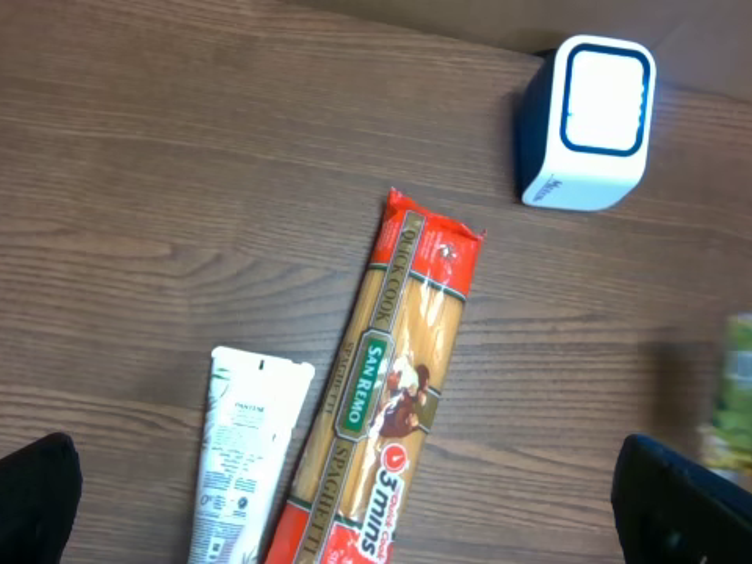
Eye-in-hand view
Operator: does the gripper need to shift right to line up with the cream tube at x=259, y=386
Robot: nope
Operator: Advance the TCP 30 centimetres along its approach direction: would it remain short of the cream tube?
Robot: nope
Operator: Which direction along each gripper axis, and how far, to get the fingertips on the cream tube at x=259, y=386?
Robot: left by 5.8 centimetres, down by 15.7 centimetres, forward by 22.8 centimetres
